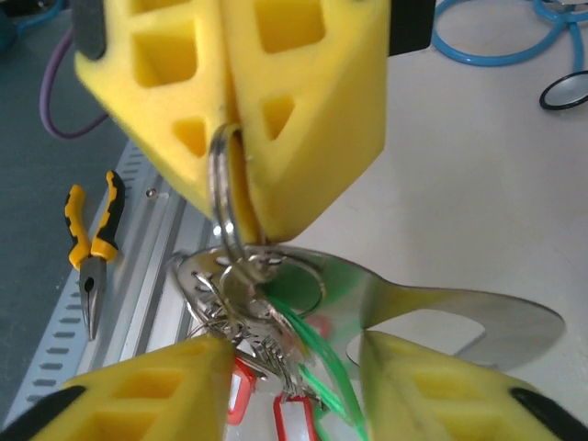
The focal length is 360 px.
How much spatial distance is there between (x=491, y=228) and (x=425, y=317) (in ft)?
0.29

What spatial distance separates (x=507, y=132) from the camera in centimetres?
31.3

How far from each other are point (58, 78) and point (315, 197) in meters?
0.56

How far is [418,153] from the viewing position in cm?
31.6

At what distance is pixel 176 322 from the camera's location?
26.3 centimetres

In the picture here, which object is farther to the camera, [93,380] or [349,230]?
[349,230]

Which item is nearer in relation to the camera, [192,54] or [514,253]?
[192,54]

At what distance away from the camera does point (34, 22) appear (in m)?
0.58

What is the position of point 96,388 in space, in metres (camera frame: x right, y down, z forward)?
(-0.035, 0.030, 0.064)

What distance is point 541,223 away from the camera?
0.853 ft

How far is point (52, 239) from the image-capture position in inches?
12.80

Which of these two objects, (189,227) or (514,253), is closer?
(514,253)

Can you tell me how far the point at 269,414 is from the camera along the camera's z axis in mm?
219

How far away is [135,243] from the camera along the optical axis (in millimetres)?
309

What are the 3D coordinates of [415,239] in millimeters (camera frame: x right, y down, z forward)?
(92, 14, 270)

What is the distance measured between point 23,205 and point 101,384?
0.37 metres

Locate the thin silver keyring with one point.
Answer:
(223,188)

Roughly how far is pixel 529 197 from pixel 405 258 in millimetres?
110
